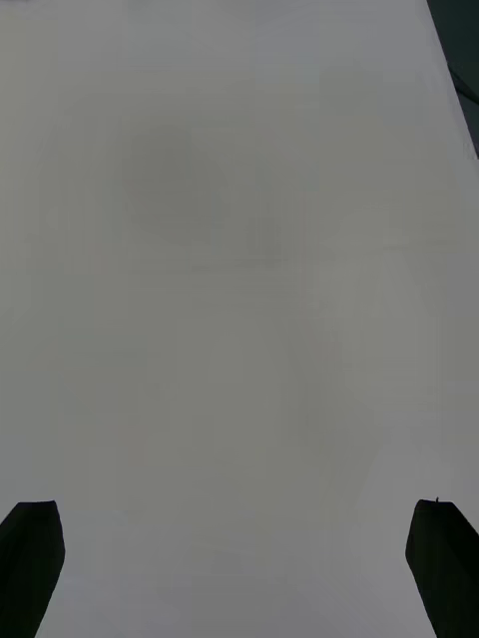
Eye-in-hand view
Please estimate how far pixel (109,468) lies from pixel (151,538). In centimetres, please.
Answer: 5.2 centimetres
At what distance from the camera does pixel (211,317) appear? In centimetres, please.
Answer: About 28.5 centimetres from the camera.
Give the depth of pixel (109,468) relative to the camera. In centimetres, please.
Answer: Depth: 25.8 centimetres.
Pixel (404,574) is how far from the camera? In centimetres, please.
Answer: It's roughly 23.4 centimetres from the lens.
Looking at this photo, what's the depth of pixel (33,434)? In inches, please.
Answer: 10.5 inches.
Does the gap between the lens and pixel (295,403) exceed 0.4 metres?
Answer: No
